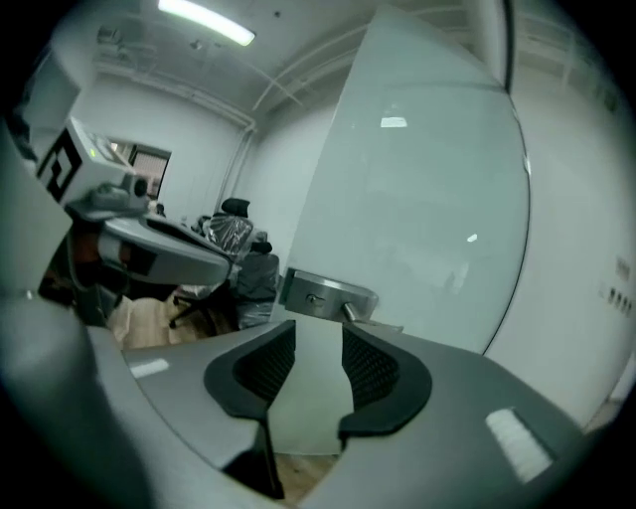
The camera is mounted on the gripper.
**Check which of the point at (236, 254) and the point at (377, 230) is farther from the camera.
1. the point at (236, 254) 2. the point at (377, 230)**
1

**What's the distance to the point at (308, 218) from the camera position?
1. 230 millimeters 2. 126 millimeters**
1

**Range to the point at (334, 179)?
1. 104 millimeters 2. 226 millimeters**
2

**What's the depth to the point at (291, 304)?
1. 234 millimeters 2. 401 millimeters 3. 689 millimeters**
1

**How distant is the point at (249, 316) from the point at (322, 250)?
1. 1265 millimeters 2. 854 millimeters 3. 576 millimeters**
1

